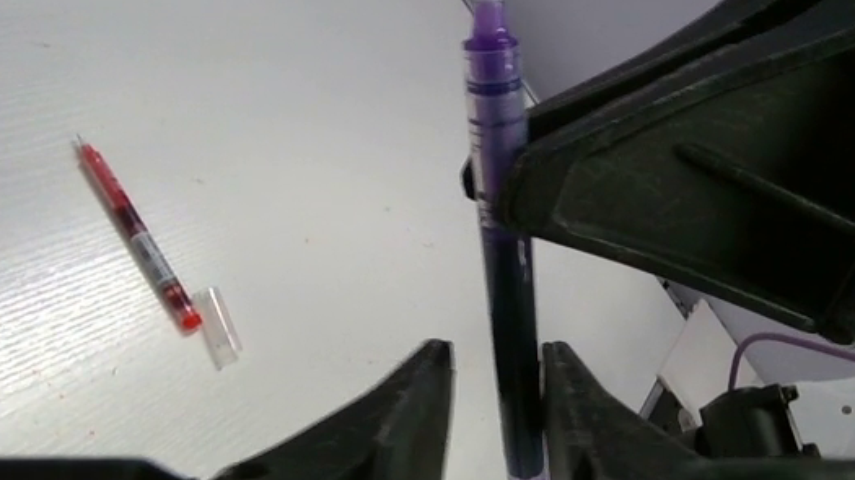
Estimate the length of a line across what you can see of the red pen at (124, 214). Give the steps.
Real size ≈ 12.1 cm
Edge pixels: (80, 141), (194, 328)
Size in pixels = √((194 - 80)² + (328 - 141)²) = 219 px
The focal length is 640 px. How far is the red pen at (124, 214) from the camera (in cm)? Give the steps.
Distance = focal length × real size / size in pixels = 640 × 12.1 / 219 = 35.4 cm
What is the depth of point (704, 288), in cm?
13.3
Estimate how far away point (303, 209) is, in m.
0.43
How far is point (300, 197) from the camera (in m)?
0.44
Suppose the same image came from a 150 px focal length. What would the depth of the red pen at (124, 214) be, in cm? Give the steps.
Distance = focal length × real size / size in pixels = 150 × 12.1 / 219 = 8.3 cm
